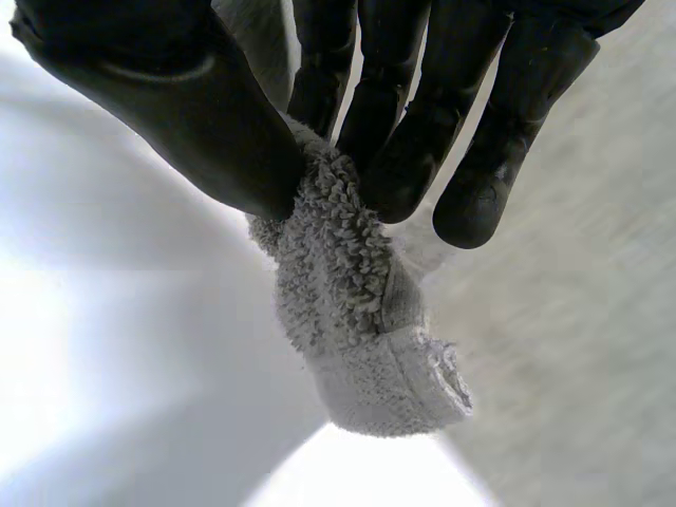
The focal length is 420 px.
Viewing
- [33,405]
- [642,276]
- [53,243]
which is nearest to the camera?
[33,405]

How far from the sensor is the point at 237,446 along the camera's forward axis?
333 millimetres

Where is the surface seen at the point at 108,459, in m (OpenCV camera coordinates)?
(-0.142, 0.132, 0.260)

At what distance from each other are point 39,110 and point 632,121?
2.243 feet

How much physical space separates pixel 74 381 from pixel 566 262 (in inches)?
20.95

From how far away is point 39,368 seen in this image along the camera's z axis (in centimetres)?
27.0

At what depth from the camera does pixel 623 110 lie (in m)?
0.484

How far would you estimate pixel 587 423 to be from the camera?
0.514 meters

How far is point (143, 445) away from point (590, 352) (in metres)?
0.505

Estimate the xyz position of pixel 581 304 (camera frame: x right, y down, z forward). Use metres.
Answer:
(0.308, 0.068, 0.515)

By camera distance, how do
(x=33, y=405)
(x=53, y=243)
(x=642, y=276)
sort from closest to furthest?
(x=33, y=405)
(x=53, y=243)
(x=642, y=276)

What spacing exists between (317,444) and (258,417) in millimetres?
74

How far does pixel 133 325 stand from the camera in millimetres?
344

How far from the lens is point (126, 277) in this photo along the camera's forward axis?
37.6 centimetres

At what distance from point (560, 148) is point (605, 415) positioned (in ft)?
1.099

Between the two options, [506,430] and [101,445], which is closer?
[101,445]

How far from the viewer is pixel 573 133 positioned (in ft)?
1.671

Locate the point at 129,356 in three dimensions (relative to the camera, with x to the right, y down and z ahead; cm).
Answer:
(-15.8, 8.2, 32.0)

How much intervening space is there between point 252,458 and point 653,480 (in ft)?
1.564

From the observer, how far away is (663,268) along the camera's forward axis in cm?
47.6

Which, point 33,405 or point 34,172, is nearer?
point 33,405

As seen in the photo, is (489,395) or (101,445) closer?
(101,445)

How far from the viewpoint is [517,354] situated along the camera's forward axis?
551 millimetres
